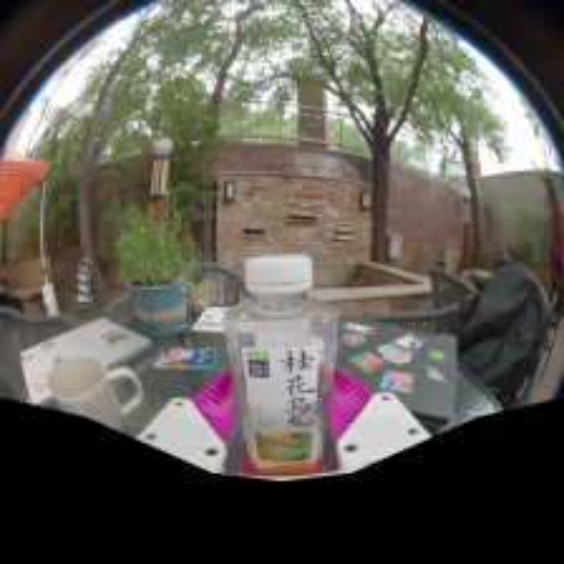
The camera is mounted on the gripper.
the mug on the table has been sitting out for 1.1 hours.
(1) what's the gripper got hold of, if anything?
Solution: a clear plastic bottle with a white cap is between its fingers.
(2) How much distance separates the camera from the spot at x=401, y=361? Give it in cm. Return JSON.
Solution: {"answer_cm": 29.9}
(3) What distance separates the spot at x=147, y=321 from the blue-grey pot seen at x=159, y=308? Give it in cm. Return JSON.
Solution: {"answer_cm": 4.8}
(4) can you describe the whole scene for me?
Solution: a gripper is at a glass table outdoors, with a bottle in front of it and a striped mug, a potted plant and sticker-covered laptops around it. there are woven chairs by the table, one with something black draped over it. behind that is a stone wall with trees rising around it.
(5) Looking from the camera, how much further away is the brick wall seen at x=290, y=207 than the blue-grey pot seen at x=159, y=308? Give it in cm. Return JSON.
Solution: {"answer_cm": 263.5}
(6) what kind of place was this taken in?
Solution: it's an outdoor patio with trees and a wall around it.
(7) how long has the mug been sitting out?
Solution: 1.1 hours
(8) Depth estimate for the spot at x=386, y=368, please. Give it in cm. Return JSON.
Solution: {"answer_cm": 28.5}
